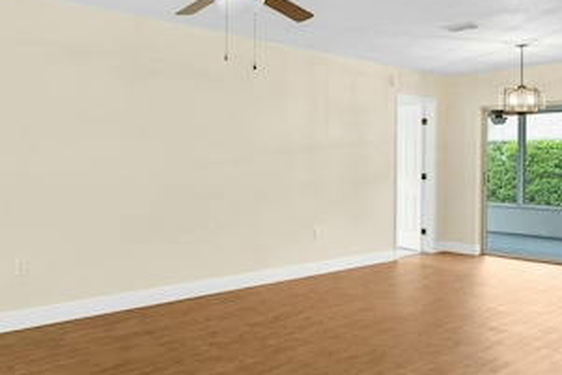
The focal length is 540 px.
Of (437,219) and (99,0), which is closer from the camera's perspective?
(99,0)

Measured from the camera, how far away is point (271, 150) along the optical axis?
600 centimetres

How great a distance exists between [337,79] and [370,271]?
243 cm

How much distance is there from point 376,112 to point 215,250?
302cm

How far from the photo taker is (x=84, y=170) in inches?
187

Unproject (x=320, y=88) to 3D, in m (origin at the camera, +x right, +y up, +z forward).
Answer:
(0.49, 1.21, 6.48)

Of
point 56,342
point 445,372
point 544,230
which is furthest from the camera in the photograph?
point 544,230

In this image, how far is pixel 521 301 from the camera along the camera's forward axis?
5164mm

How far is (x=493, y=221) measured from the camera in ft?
31.3

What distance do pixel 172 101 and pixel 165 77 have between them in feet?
0.79

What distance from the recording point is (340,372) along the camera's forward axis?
3.44m

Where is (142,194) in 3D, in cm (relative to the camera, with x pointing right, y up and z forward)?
(-128, -6, 507)

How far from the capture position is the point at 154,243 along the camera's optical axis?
5152mm

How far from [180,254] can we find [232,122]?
146cm

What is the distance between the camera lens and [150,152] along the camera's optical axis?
511 centimetres

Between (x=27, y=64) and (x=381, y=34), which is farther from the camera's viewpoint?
(x=381, y=34)

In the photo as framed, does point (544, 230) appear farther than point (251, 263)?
Yes

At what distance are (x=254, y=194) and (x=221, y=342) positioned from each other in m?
2.11

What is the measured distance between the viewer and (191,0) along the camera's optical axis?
444 cm

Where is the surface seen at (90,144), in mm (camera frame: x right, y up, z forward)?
(-1663, 384, 4763)

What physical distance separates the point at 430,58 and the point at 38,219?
4.91 meters

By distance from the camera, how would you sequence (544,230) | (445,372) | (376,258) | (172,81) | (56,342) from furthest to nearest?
(544,230), (376,258), (172,81), (56,342), (445,372)

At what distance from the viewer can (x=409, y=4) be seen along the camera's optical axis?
4.49 metres
